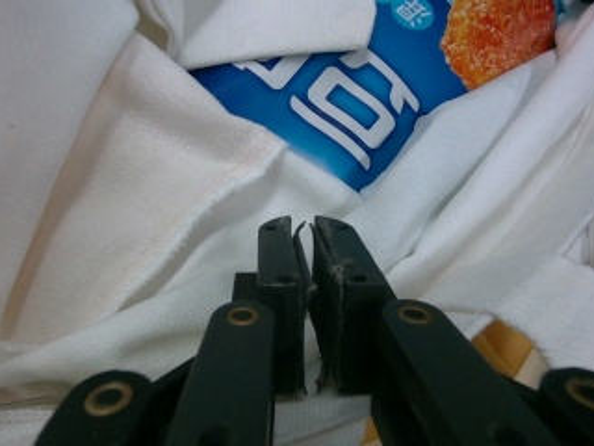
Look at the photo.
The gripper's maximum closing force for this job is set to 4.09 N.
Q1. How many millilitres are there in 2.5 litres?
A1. 2500 millilitres.

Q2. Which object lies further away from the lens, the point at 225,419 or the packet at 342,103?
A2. packet at 342,103

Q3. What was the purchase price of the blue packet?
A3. The photo cannot show that.

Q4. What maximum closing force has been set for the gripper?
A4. The maximum closing force is set to 4.09 N.

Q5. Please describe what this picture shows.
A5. A black two-fingered gripper is positioned over rumpled white and cream cloth, with a partly covered blue packet bearing white lettering and a picture of golden-brown food lying beyond it.

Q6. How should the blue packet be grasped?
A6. Gently, after moving the cloth aside.

